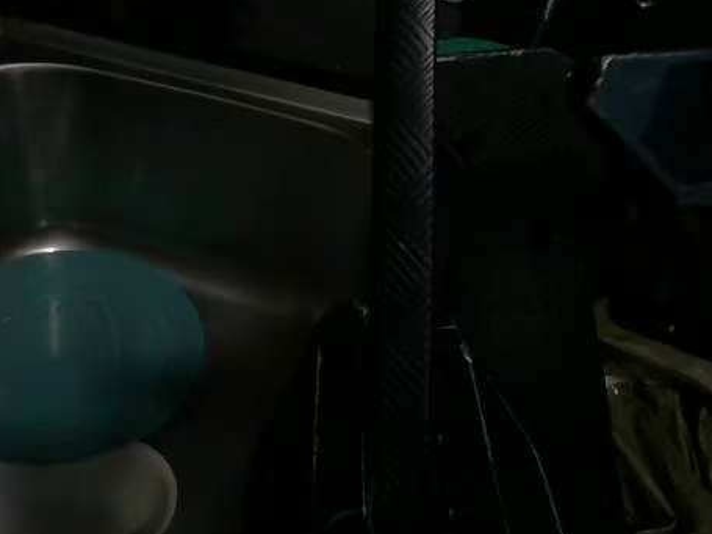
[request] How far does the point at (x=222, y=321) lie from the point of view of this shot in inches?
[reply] 21.4
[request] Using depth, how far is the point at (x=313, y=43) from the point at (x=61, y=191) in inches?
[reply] 9.4
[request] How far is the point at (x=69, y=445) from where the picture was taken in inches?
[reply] 16.9
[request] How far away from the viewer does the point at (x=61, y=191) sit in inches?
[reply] 20.2
